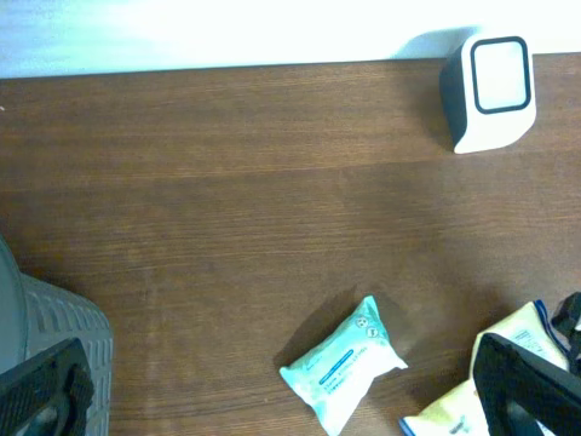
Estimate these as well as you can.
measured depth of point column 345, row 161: 50.2 cm
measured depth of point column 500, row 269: 48.7 cm
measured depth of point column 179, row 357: 43.3 cm
